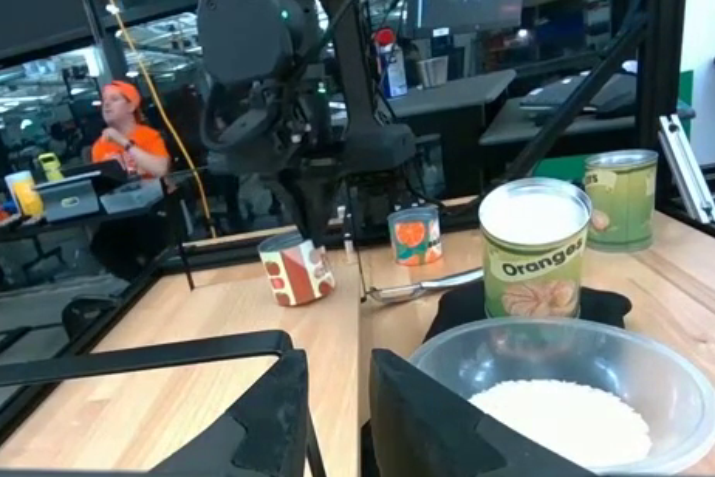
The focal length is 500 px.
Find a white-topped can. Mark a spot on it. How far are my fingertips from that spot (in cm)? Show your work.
Where the fingertips would meet: pixel (335, 368), depth ≈ 11.0 cm
White-topped can: pixel (534, 214), depth ≈ 32.8 cm
Ahead = object depth - fingertip depth = 32.8 - 11.0 = 21.8 cm
Right of the fingertips ≈ 15.1 cm
Down from the fingertips ≈ -6.3 cm
Straight-line distance = √(ahead² + right² + down²) = √(21.8² + 15.1² + (-6.3)²) = 27.3 cm
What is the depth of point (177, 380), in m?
0.41
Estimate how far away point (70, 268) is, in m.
4.11
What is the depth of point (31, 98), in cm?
383.4
